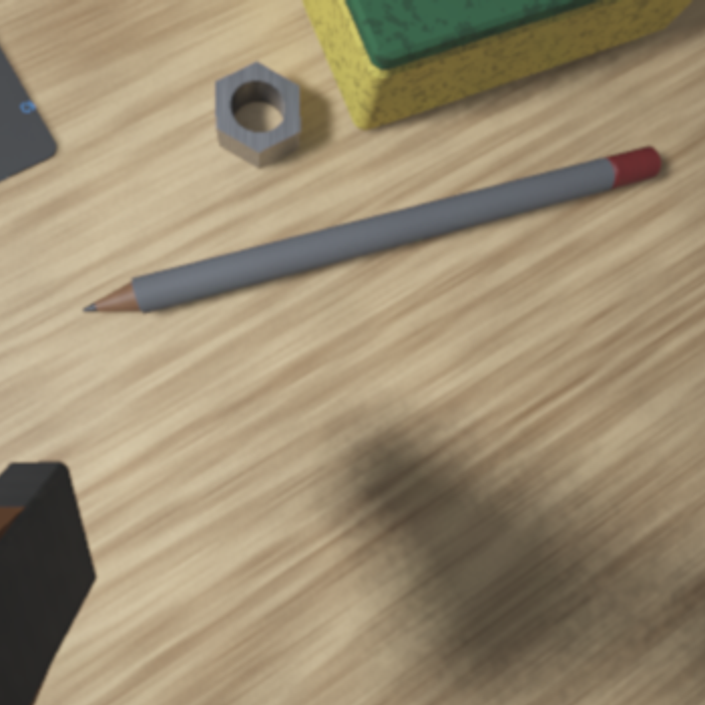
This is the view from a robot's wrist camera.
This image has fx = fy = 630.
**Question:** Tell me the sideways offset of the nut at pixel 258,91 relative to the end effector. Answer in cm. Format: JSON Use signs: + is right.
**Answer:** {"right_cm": -3.7}

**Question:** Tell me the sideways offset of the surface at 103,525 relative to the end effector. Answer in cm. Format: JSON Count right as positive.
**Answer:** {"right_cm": -7.0}

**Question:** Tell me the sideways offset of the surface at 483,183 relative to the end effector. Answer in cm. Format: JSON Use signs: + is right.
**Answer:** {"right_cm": 2.0}

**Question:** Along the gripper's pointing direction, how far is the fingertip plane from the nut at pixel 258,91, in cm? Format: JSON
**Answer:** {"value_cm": 9.5}

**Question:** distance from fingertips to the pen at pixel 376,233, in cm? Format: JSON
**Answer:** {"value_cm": 8.1}

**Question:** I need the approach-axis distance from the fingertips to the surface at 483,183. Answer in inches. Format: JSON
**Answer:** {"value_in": 3.9}

